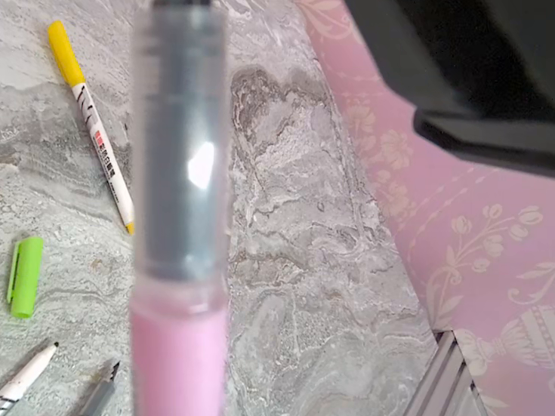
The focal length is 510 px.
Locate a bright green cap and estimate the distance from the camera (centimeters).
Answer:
(26,277), 25.1 centimeters

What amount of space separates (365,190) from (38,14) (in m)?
0.453

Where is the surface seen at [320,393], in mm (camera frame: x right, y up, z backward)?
(33, -152, -457)

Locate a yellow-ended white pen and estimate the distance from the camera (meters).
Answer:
(90, 124), 0.322 meters

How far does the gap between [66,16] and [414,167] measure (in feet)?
1.673

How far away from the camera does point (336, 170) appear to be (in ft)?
2.054

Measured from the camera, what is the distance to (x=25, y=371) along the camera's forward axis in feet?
0.778

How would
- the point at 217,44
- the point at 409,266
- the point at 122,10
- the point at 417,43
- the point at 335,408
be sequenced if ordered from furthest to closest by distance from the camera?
the point at 409,266 → the point at 335,408 → the point at 122,10 → the point at 417,43 → the point at 217,44

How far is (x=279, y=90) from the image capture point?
0.575 m

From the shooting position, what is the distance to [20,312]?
0.803ft

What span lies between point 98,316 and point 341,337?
285 millimetres

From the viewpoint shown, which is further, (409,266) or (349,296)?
(409,266)

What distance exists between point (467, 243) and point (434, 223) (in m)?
0.045

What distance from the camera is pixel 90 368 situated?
0.907ft

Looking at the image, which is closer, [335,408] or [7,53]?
[7,53]

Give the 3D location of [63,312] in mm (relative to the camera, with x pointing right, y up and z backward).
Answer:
(-123, -56, -273)

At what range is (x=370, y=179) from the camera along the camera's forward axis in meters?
0.760

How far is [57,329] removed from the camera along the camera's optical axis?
0.267 metres

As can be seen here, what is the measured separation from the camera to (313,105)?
2.078 ft

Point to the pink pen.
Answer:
(177, 398)
